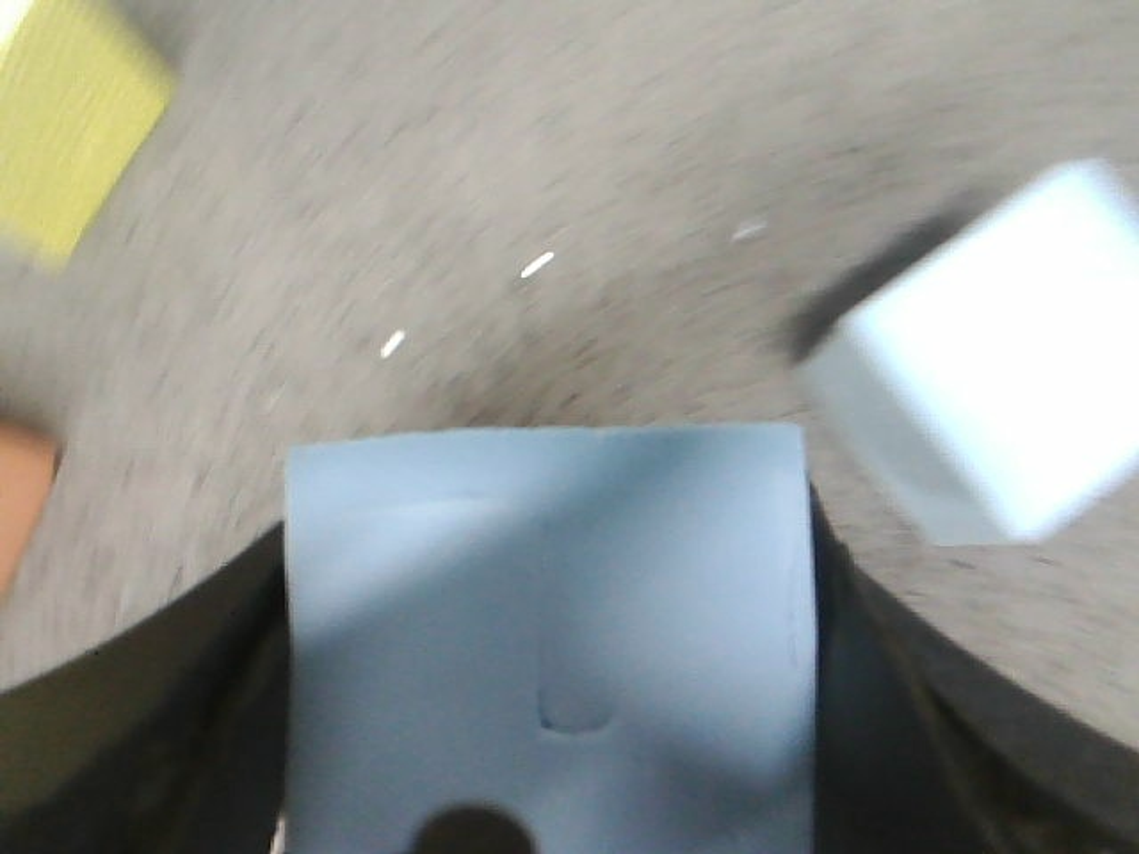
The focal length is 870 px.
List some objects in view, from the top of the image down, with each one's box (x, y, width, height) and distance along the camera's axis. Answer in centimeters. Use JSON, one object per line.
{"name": "yellow box", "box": [0, 0, 173, 265], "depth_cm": 23.8}
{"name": "white box", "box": [801, 162, 338, 382], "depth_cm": 17.9}
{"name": "orange box", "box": [0, 423, 59, 173], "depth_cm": 23.8}

